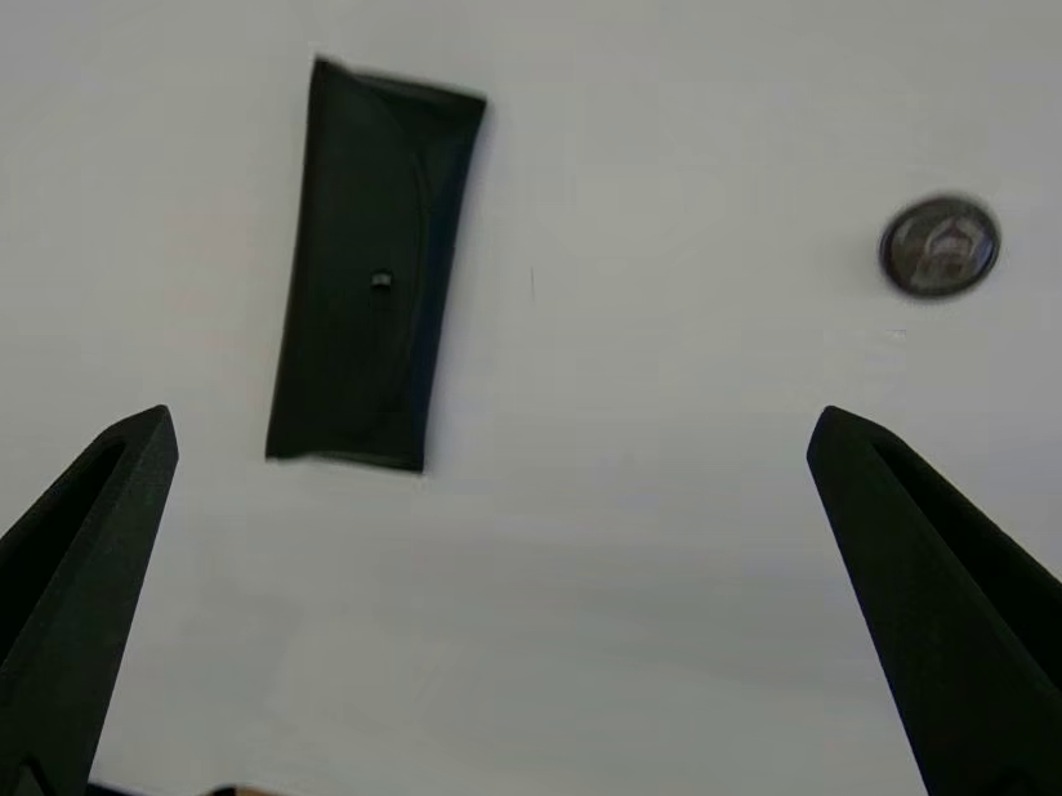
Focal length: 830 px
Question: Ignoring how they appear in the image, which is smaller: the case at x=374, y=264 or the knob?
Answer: The knob

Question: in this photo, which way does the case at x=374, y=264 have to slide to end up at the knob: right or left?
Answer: Right

